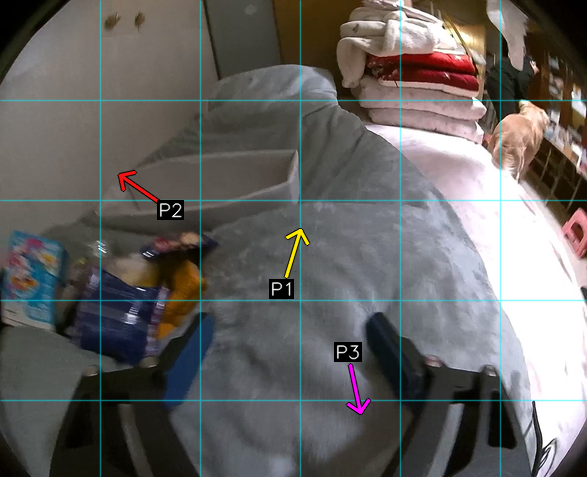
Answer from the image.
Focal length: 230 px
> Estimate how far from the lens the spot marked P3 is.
72 millimetres
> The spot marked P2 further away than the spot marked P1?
Yes
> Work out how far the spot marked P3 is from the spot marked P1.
124 millimetres
